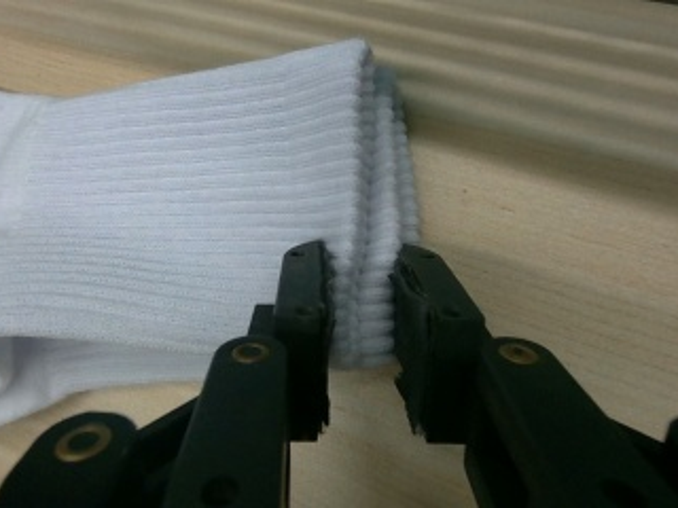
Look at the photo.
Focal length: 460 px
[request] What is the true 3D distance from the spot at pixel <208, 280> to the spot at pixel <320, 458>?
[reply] 5.3cm.
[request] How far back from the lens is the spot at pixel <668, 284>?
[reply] 10.3cm.
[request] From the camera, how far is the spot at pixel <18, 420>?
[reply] 12.3cm.
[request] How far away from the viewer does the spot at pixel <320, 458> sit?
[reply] 11.4cm.
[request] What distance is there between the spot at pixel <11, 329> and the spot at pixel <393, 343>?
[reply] 8.2cm.
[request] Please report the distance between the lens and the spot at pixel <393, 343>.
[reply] 9.3cm.
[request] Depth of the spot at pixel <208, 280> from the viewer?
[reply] 10.0cm.
